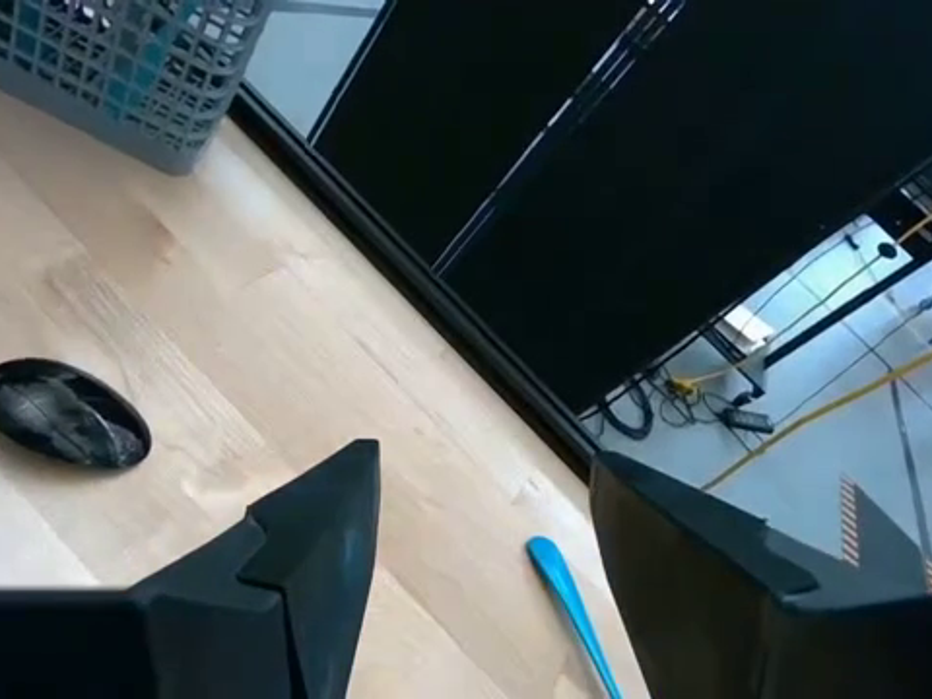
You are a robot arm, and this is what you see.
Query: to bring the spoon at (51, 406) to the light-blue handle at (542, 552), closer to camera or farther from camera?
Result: farther
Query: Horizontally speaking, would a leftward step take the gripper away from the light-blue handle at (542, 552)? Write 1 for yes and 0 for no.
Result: 1
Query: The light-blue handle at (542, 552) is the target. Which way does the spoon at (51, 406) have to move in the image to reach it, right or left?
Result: right
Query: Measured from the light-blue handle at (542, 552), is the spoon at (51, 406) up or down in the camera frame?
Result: up
